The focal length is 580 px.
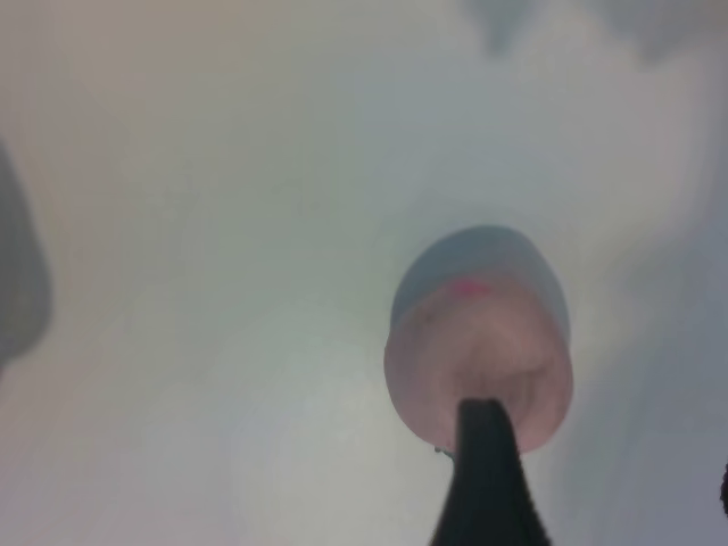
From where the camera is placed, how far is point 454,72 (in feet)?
0.80

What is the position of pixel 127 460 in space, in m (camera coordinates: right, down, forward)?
(-0.116, 0.096, 0.284)

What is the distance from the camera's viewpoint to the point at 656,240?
249mm

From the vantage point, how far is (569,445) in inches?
10.55

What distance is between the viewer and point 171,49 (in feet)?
0.82

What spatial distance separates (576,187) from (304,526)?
20.1cm

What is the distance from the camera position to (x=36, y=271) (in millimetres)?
273

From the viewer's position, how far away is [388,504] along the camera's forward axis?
0.28 meters

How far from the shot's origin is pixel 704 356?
0.26m

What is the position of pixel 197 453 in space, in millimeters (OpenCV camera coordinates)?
(-81, 92, 279)

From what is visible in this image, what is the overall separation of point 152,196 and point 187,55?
63mm

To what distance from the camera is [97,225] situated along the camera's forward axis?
0.873ft

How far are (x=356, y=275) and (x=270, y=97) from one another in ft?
0.28

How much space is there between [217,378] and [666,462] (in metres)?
0.21

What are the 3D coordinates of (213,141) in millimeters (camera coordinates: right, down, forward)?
(-67, -52, 255)

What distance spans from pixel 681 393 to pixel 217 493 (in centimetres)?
21.8

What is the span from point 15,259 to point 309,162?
14.6 cm

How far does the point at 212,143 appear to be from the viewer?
25.5 centimetres
